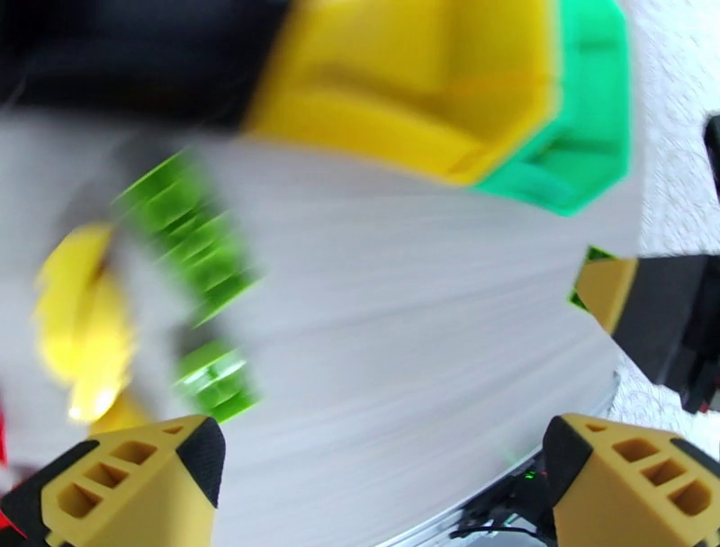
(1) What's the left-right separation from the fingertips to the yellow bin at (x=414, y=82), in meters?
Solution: Laterally, the yellow bin at (x=414, y=82) lies away from the gripper tips by 0.022 m right.
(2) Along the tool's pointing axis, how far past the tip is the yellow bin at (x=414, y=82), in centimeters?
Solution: Projected onto the approach axis, the distance from the fingertips to the yellow bin at (x=414, y=82) comes to 16.3 cm.
